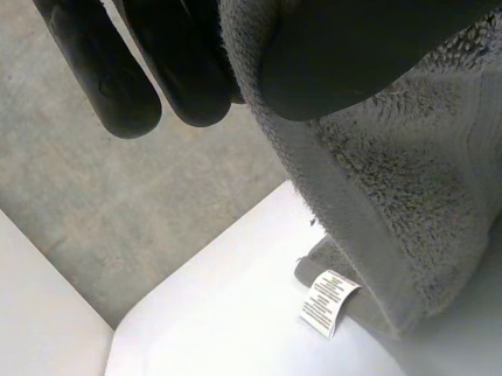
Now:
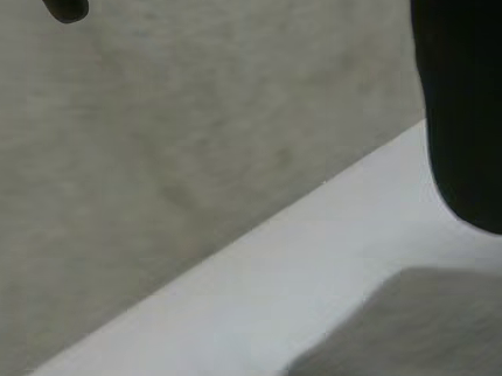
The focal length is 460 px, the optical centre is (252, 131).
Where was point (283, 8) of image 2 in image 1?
out of view
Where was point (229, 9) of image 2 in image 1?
out of view
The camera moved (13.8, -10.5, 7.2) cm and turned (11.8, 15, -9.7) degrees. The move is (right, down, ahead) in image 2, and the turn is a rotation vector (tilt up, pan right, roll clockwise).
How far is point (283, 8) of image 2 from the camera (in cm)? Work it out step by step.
In image 1: out of view, so can't triangulate
Depth ≈ 75.3 cm
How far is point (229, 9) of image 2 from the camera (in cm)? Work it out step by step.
In image 1: out of view, so can't triangulate
Depth ≈ 71.3 cm
